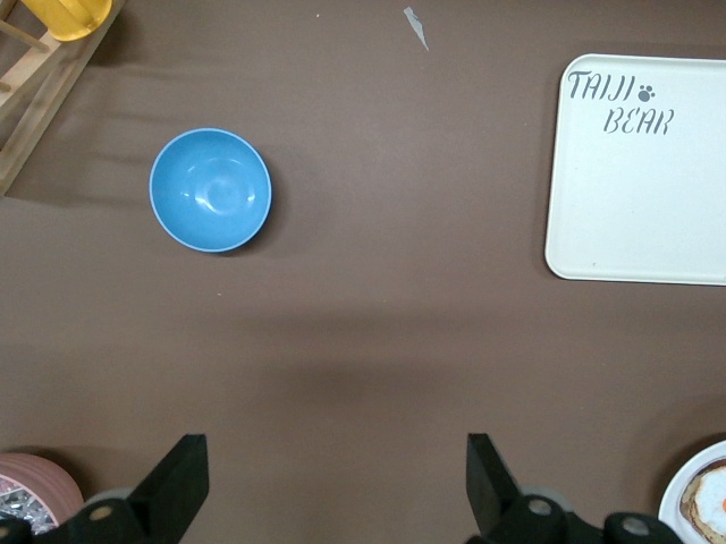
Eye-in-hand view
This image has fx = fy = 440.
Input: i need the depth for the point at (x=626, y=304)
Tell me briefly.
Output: Measured from the camera, the point at (x=626, y=304) is 56 centimeters away.
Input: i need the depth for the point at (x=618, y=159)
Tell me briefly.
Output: Measured from the camera, the point at (x=618, y=159) is 53 centimeters away.
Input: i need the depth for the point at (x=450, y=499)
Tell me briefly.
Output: Measured from the camera, the point at (x=450, y=499) is 59 centimeters away.
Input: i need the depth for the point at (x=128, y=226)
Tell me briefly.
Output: Measured from the camera, the point at (x=128, y=226) is 54 centimeters away.
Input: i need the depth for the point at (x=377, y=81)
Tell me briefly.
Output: Measured from the camera, the point at (x=377, y=81) is 52 centimeters away.
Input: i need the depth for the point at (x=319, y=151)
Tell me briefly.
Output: Measured from the camera, the point at (x=319, y=151) is 53 centimeters away.
